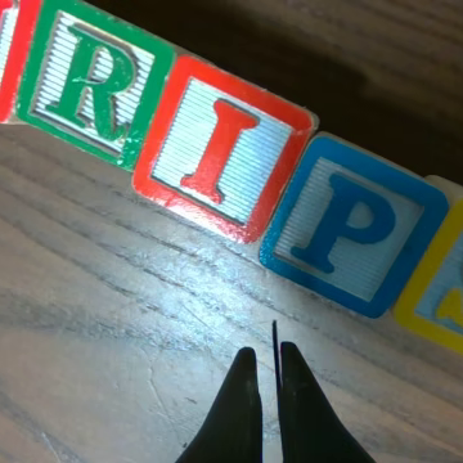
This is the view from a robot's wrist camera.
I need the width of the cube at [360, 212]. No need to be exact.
Around 3 centimetres across.

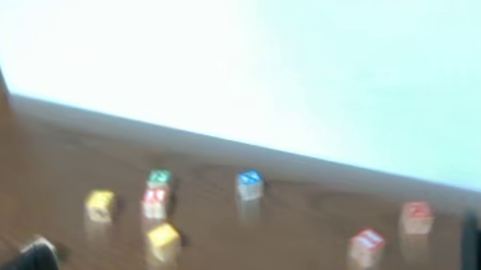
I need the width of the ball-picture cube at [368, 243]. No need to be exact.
Around 5 centimetres across.

